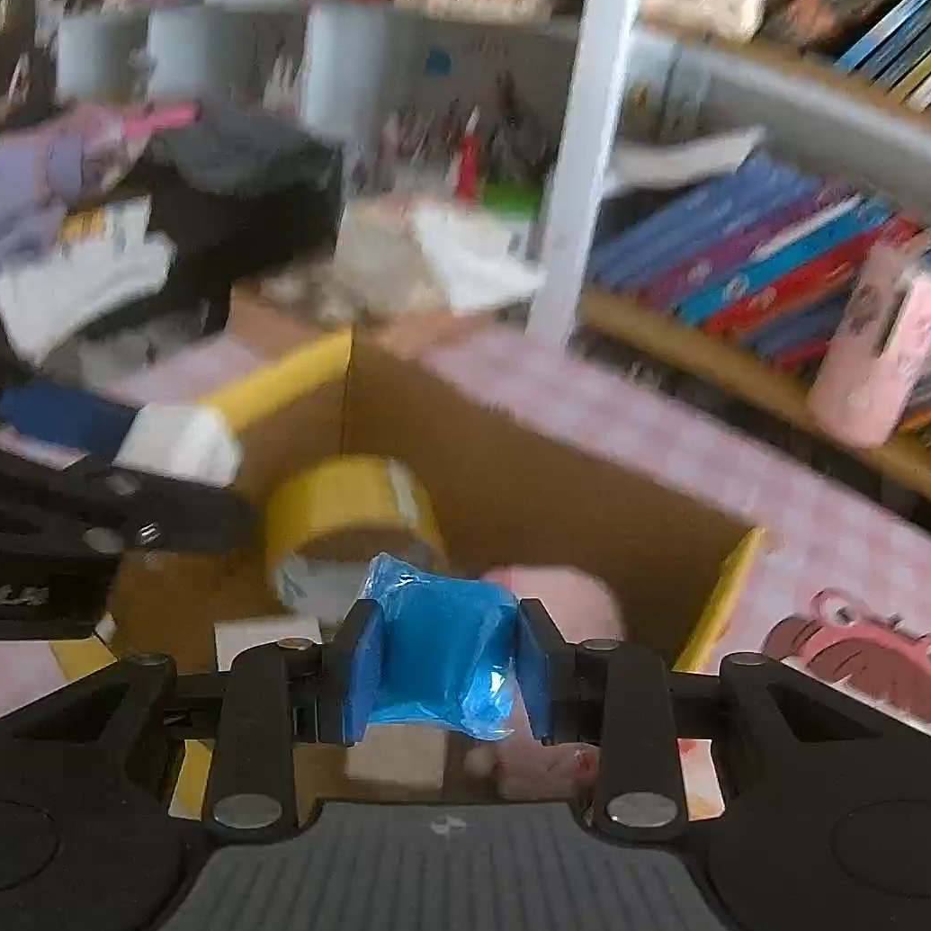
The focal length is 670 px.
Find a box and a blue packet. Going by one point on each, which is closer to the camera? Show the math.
Box: pixel (513, 496), depth: about 33.9 cm
Blue packet: pixel (448, 642), depth: about 13.2 cm
Depths: 13.2 < 33.9
Answer: blue packet
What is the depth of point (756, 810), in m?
0.054
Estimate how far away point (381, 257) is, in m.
0.505
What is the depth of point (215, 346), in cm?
56.6
